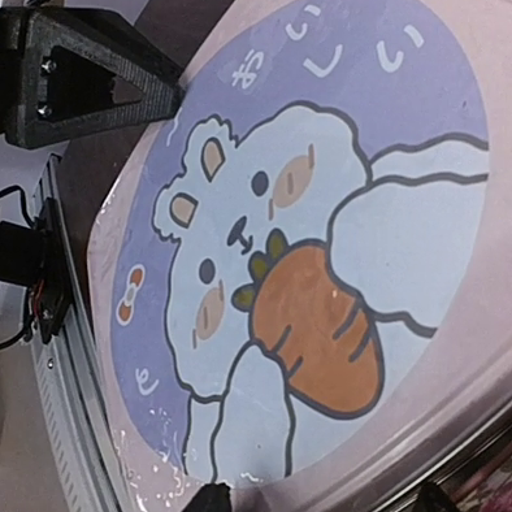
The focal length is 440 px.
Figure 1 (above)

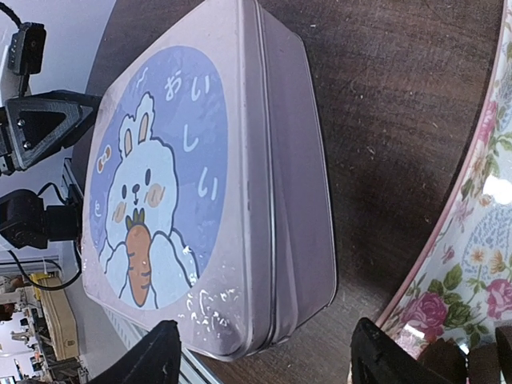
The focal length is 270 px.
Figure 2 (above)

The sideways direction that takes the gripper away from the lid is right.
